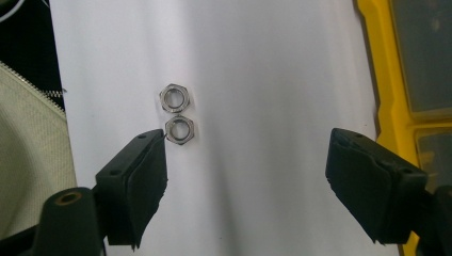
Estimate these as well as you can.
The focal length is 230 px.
Prompt: how wide would u say the large hex nut located at (173, 88) is
Response: 0.022 m.

Prompt: Need depth of the small nut located at (179, 120) from the camera.
Response: 0.180 m.

Prompt: I want to know how far the large hex nut located at (173, 88) is from the camera.
Response: 0.178 m.

Prompt: Could you work out the distance between the large hex nut located at (173, 88) and the small nut located at (179, 120)?
Response: 0.025 m.

